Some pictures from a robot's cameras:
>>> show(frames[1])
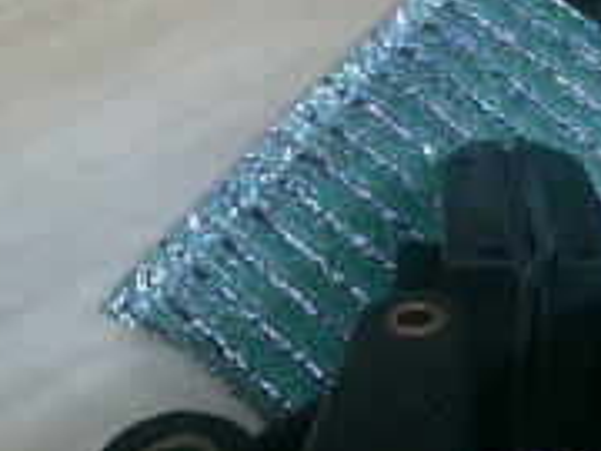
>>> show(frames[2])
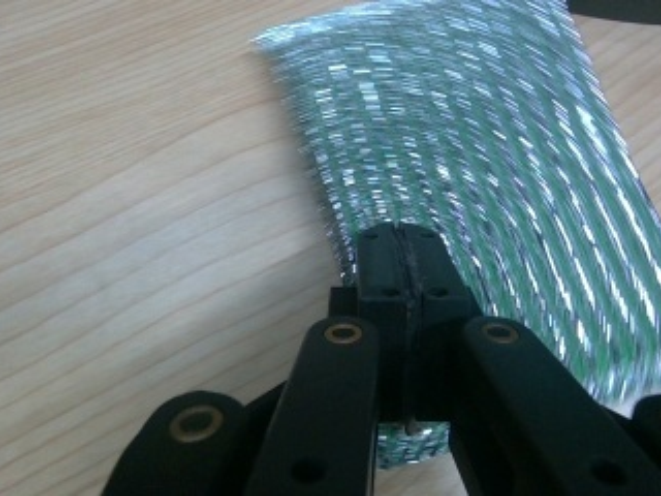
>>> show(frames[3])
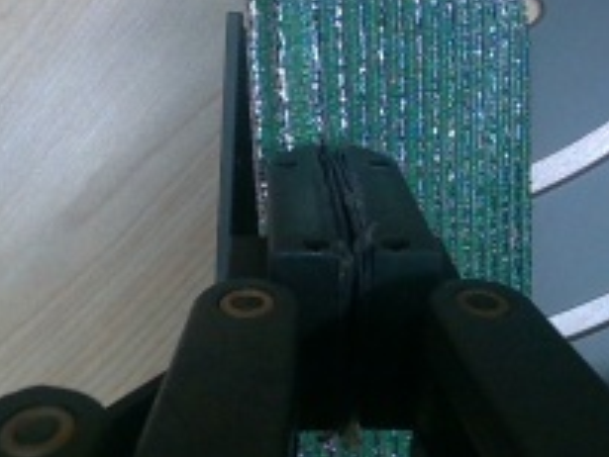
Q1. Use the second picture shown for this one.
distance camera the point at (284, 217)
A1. Approximately 13.4 cm.

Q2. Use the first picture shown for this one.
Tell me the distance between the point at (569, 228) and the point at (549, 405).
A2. Around 2.0 cm, point to point.

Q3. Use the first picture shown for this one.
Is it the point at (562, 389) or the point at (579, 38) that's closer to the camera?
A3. That would be the point at (562, 389).

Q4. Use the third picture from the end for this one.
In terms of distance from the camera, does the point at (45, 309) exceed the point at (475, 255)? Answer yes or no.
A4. Yes

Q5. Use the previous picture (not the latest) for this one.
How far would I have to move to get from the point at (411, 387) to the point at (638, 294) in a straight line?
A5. Around 8.3 cm.

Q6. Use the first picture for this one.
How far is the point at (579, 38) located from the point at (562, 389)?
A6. About 8.2 cm.

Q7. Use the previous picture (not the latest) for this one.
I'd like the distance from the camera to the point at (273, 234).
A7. That's 13.3 cm.

